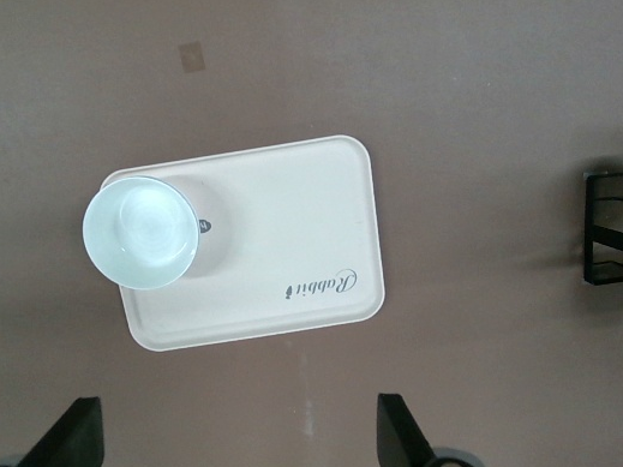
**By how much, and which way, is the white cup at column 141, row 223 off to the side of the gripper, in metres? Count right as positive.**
-0.135

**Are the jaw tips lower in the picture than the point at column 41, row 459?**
no

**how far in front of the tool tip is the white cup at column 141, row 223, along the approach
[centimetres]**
35.8

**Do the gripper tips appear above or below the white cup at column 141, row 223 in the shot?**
below

